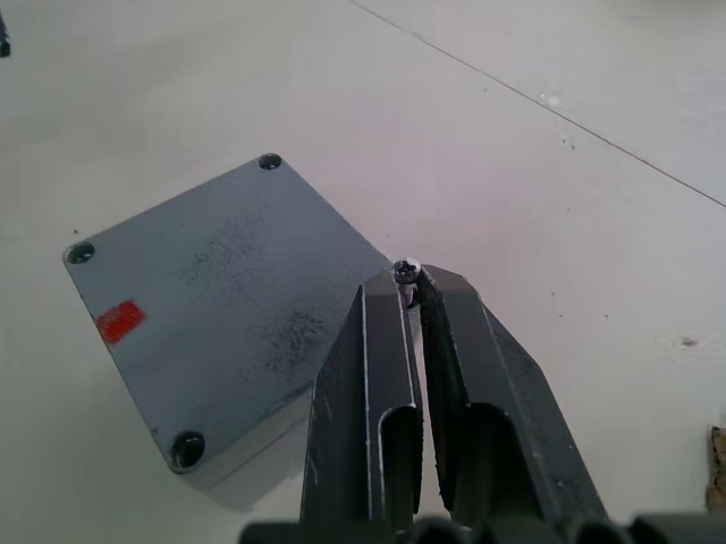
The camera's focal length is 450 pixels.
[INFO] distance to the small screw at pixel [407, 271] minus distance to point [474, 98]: -17.8cm.
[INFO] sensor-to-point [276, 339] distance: 10.7cm.
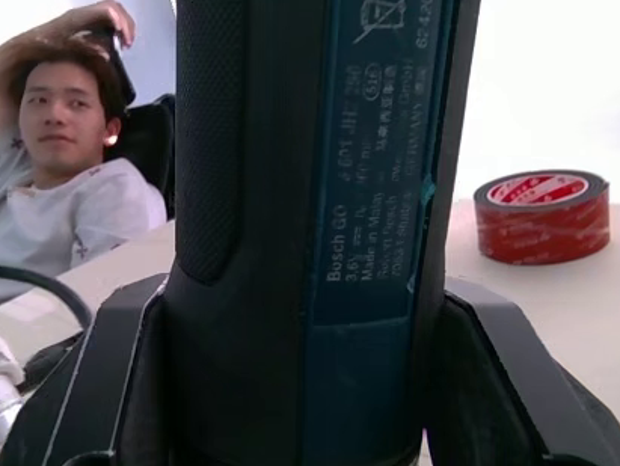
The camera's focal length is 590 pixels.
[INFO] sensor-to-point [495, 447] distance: 6.6cm.
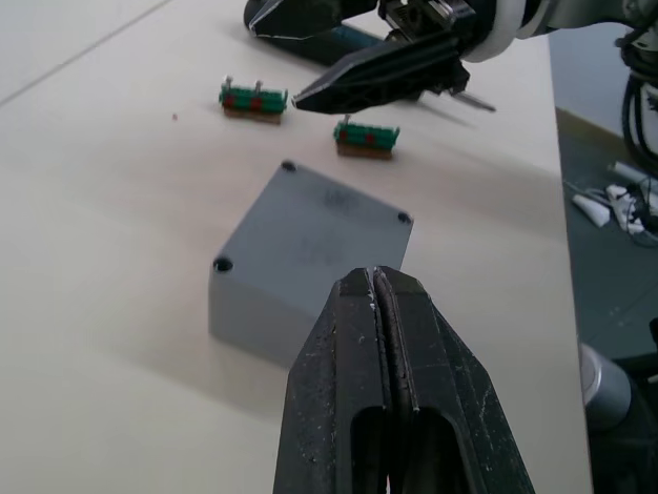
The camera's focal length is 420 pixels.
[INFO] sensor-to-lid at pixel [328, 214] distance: 18.2cm.
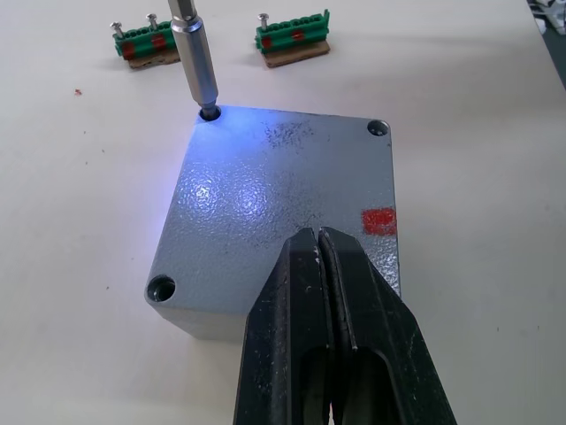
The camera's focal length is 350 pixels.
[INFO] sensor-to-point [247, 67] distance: 21.4cm.
